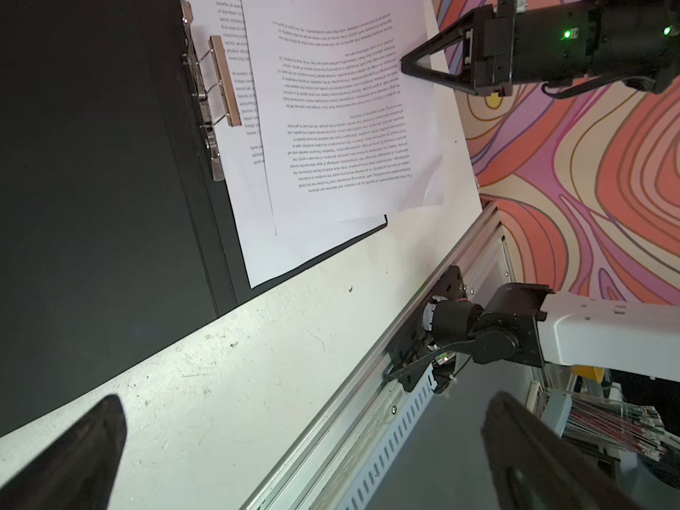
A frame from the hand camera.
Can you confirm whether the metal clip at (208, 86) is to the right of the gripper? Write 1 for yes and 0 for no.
0

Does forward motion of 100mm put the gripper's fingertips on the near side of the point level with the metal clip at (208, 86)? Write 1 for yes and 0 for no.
1

